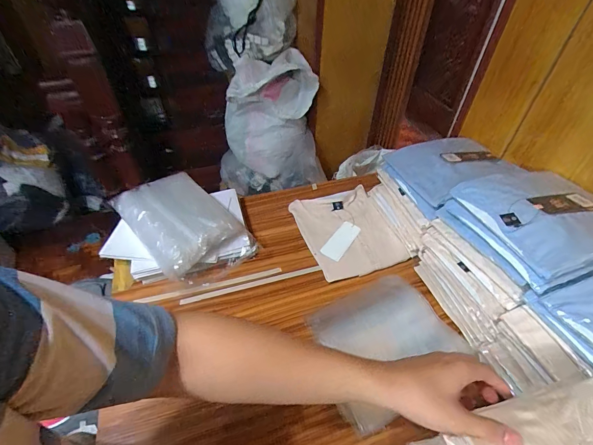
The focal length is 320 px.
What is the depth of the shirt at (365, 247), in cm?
79.4
